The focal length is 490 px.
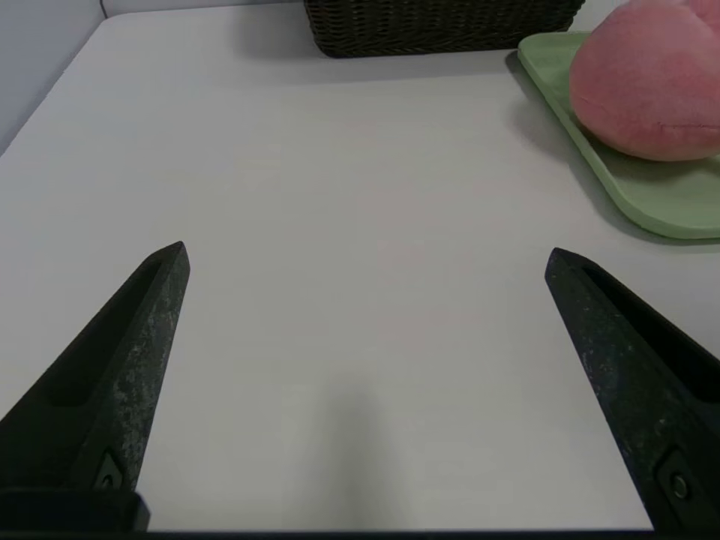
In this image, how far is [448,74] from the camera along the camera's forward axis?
42.3 cm

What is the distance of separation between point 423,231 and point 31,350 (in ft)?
0.712

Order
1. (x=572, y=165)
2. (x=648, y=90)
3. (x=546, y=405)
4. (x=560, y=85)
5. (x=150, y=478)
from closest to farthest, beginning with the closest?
(x=150, y=478) → (x=546, y=405) → (x=648, y=90) → (x=572, y=165) → (x=560, y=85)

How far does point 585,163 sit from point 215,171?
0.819 feet

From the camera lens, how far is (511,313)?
9.65 inches

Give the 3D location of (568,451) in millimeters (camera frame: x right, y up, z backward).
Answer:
(83, -73, -198)

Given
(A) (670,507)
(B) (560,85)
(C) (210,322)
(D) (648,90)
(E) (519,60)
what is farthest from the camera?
(E) (519,60)

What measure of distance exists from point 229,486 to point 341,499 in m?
0.044

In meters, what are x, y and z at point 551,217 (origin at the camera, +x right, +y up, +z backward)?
(0.113, 0.031, -0.294)

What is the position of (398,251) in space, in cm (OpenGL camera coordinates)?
(2.1, 1.0, -27.5)

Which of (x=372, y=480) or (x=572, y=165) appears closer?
(x=372, y=480)

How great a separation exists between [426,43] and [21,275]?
0.377 m

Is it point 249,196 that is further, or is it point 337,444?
point 249,196

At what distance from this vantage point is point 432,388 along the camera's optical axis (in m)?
0.217

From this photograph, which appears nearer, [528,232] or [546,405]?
[546,405]

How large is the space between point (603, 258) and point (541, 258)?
0.108ft

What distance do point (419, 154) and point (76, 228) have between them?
23.0 centimetres

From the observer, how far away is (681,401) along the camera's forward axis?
79mm

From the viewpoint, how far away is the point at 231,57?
45.7 centimetres

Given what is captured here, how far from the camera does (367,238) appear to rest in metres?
0.283

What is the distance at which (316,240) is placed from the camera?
0.281 m

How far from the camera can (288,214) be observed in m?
0.297

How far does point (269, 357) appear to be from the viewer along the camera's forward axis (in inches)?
8.93
